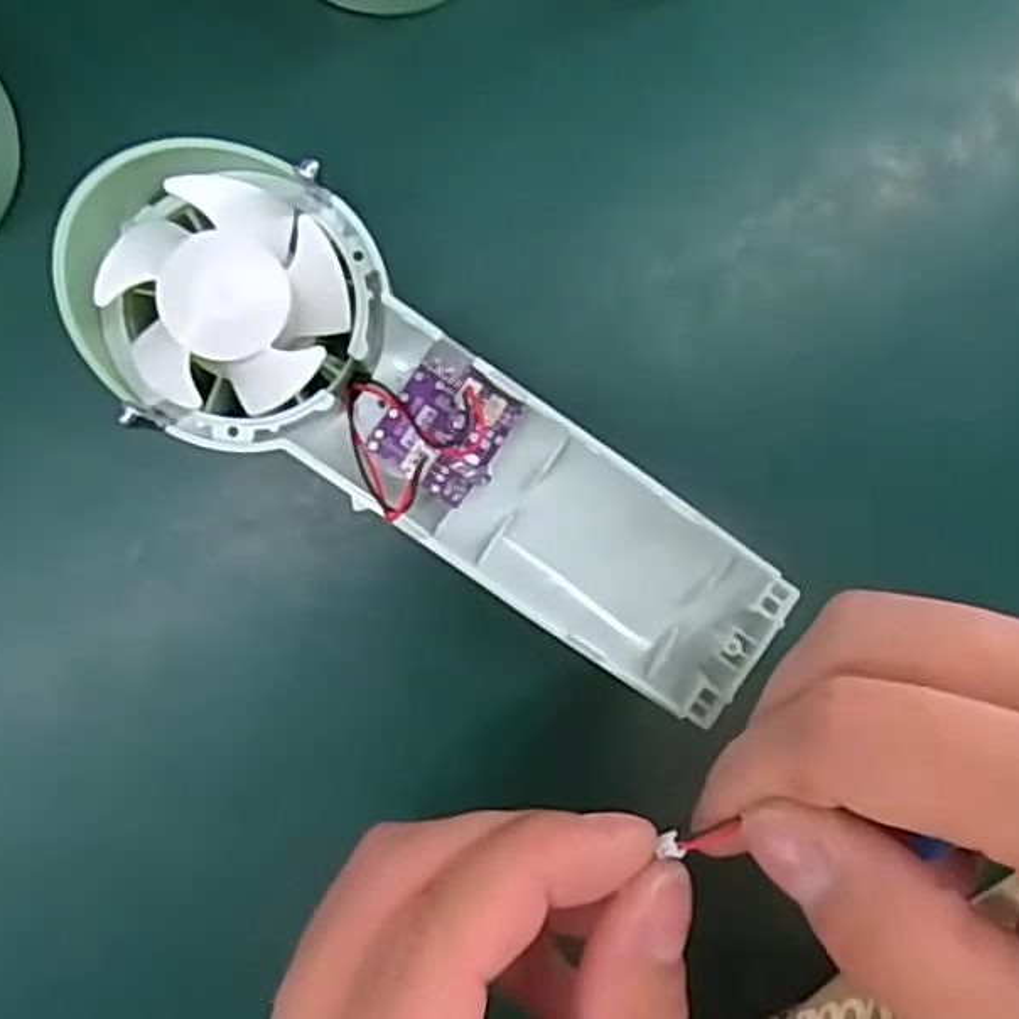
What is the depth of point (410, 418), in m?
0.202
